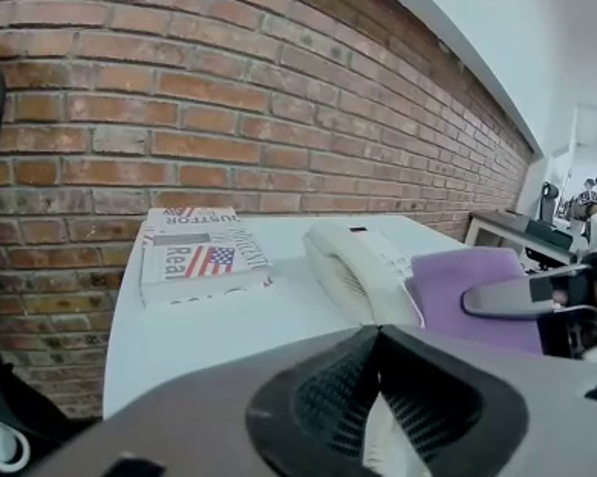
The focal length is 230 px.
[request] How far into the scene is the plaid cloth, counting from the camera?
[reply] I can't answer that: there isn't a plaid cloth in the photo.
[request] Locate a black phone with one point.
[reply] This photo doesn't show any black phone.
[request] Find the distance between the phone and the camera.
[reply] 26.5 cm.
